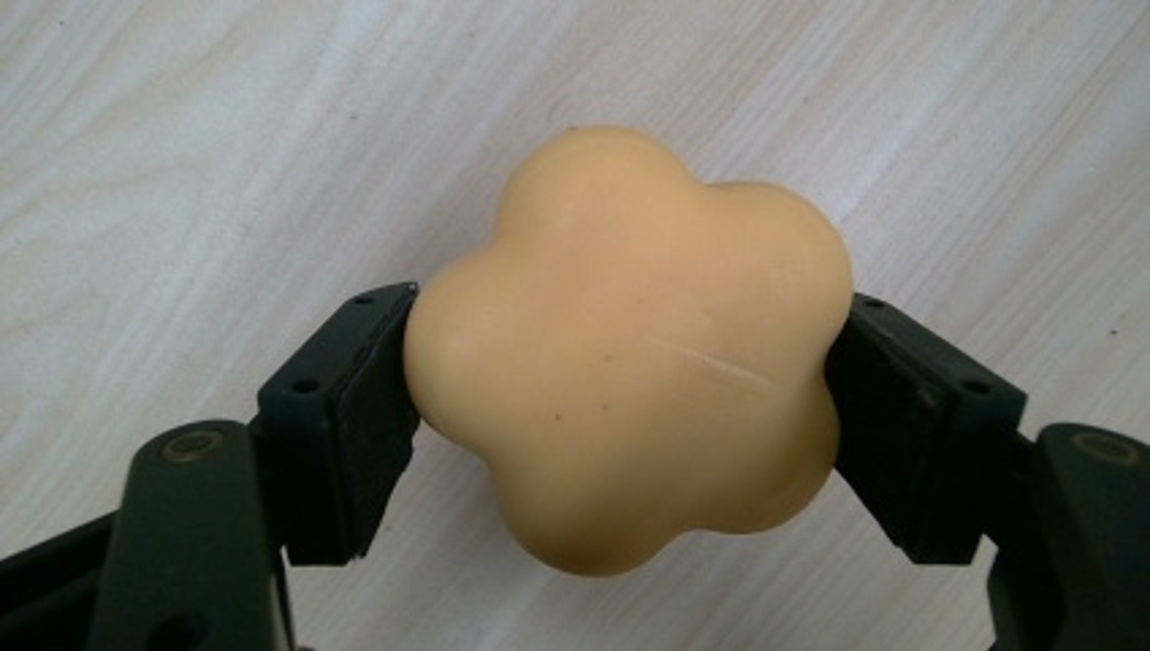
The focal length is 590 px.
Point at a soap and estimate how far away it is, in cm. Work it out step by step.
Pixel: (619, 334)
Edges: (511, 527), (781, 187)
Size in pixels = sqrt((781 - 511)**2 + (527 - 187)**2) = 434 px
Actual size ~ 6.1 cm
Depth = focal length * actual size / size in pixels = 590 * 6.1 / 434 = 8.3 cm
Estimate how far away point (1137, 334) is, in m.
0.157
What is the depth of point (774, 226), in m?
0.080
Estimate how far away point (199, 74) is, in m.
0.135
